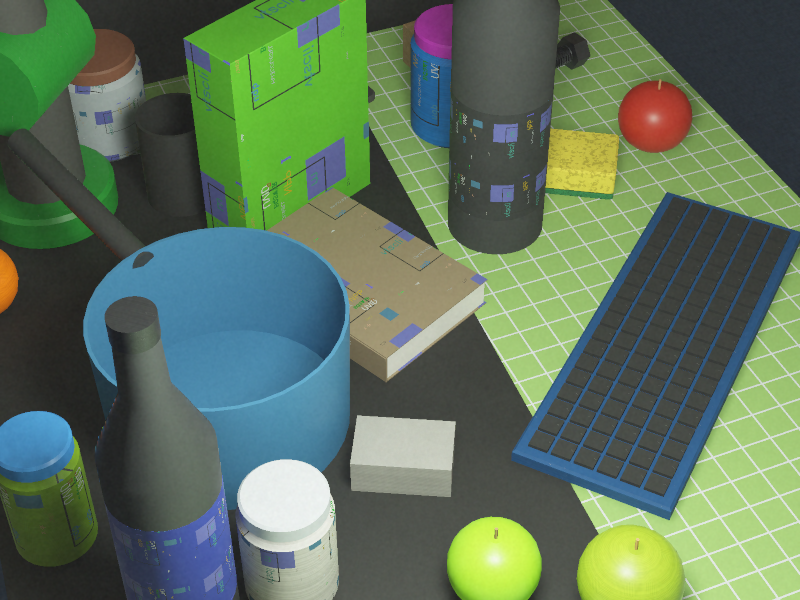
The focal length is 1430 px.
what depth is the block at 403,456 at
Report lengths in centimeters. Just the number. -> 109
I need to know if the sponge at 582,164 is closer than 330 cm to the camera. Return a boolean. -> true
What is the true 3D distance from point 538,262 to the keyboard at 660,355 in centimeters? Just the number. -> 16
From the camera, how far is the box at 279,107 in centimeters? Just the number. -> 122
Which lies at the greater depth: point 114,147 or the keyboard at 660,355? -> point 114,147
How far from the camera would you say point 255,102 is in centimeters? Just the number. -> 119
